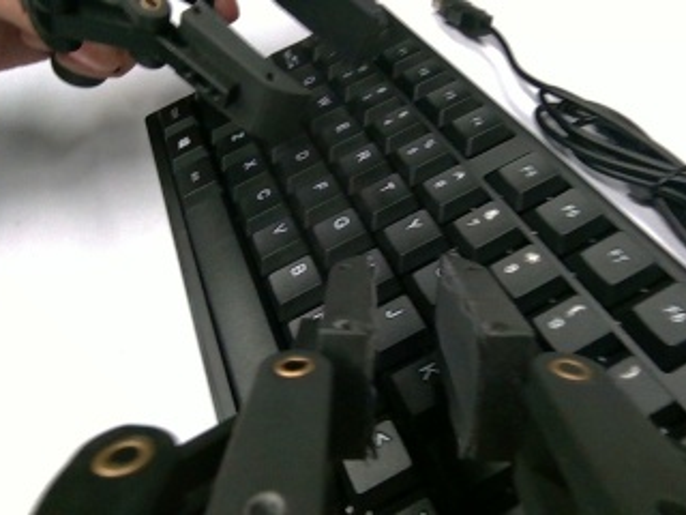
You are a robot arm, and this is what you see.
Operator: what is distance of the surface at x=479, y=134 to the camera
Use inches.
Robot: 6.2 inches
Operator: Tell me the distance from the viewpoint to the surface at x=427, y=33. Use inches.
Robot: 9.3 inches
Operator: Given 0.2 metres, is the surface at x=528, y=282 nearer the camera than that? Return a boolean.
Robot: true
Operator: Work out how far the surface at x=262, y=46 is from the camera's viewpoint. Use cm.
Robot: 26.1 centimetres
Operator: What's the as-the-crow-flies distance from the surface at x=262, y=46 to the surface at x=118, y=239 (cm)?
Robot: 13.6 centimetres
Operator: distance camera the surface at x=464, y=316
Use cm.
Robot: 7.8 centimetres
